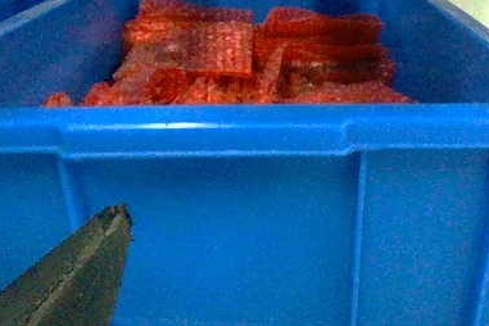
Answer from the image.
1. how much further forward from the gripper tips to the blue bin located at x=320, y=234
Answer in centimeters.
11
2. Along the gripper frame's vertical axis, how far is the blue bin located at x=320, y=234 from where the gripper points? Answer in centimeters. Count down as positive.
11
